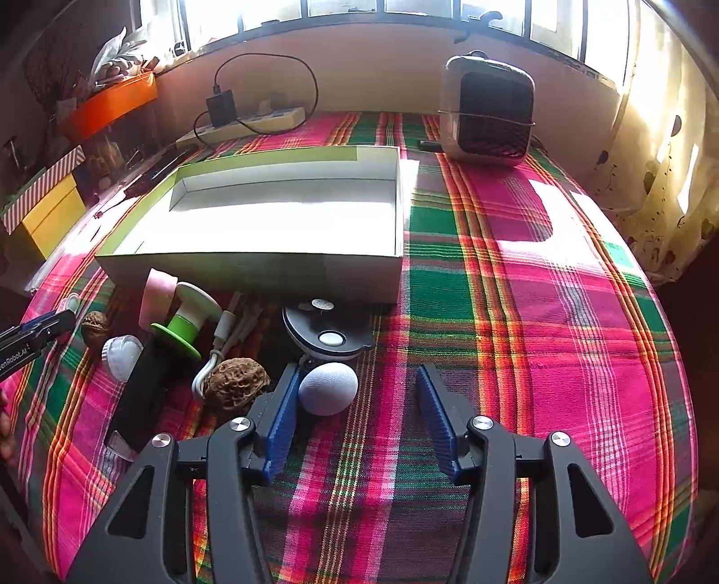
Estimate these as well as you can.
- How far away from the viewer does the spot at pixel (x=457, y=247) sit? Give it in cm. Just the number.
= 18.4
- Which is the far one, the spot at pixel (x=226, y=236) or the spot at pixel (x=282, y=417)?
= spot at pixel (x=226, y=236)
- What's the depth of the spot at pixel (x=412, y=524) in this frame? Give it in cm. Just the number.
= 8.3
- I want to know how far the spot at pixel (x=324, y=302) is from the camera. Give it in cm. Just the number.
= 13.6
